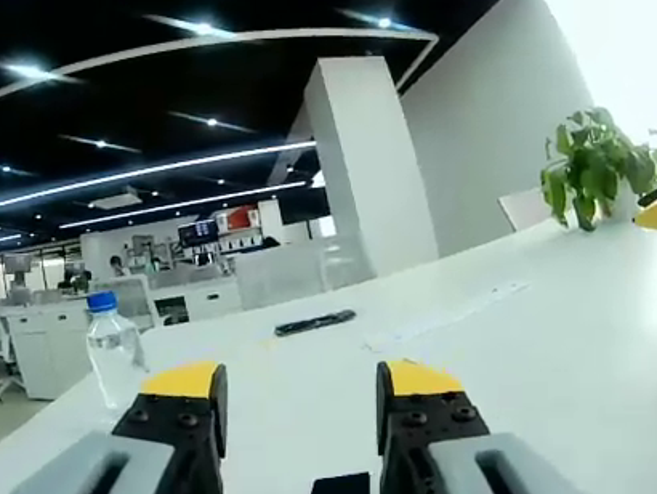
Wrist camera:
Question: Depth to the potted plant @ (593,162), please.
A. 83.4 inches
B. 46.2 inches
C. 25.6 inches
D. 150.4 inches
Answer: C.

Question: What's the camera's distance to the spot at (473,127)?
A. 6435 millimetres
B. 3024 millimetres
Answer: B.

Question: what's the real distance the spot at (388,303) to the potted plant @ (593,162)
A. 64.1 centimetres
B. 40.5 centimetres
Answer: A.

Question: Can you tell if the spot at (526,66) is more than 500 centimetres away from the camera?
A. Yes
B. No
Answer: B.

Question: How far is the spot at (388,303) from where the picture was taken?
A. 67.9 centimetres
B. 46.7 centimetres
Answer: A.

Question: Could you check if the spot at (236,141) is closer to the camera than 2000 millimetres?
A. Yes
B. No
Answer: B.

